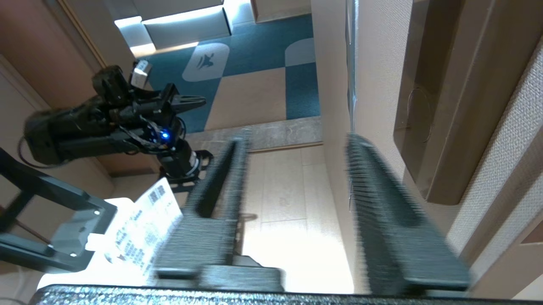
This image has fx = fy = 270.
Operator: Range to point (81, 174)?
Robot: Roughly 1.41 m.
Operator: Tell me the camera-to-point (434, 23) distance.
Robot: Roughly 0.14 m.
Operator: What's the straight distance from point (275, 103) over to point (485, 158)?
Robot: Roughly 1.73 m.
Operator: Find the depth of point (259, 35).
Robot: Roughly 2.81 m.
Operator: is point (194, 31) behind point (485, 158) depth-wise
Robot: Yes.
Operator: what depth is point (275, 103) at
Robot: Roughly 1.83 m.
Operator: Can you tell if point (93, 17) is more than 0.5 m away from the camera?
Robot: Yes.
